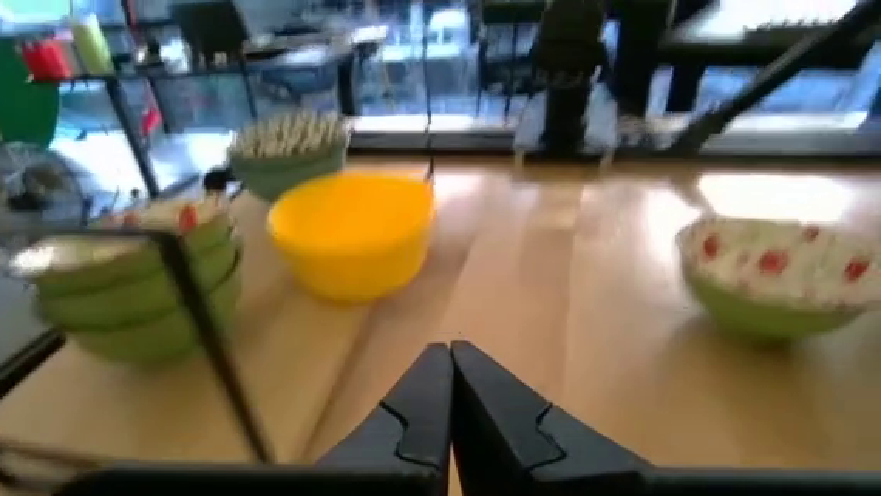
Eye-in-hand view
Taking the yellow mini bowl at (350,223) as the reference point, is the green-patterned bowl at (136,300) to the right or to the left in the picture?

left

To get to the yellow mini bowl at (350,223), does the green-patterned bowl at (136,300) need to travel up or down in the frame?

up

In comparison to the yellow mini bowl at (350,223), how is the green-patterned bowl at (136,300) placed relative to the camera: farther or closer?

closer

